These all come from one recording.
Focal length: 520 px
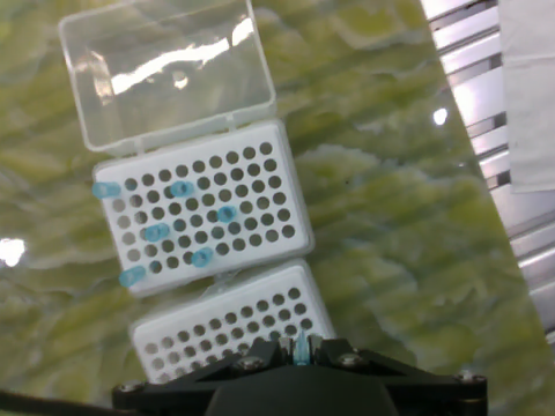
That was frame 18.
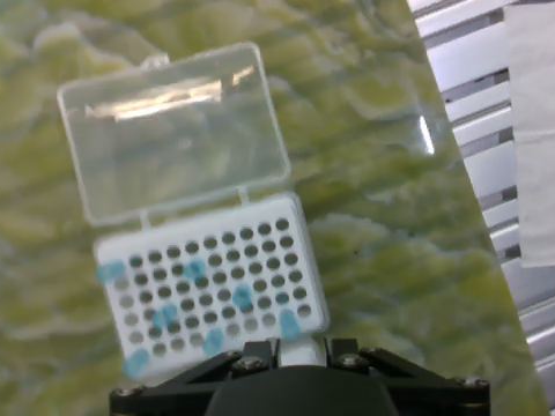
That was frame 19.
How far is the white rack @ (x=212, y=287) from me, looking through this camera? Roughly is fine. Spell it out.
thirty centimetres
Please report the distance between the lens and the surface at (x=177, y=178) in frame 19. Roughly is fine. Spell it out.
thirty-five centimetres
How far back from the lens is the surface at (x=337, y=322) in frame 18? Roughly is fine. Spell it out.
forty centimetres
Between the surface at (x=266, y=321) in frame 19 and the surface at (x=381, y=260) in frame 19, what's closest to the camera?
the surface at (x=266, y=321) in frame 19
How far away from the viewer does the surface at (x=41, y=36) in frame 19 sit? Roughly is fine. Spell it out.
thirty-four centimetres
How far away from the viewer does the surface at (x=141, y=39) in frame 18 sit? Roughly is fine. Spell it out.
thirty-nine centimetres
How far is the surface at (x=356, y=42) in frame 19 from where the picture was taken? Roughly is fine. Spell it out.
thirty-five centimetres
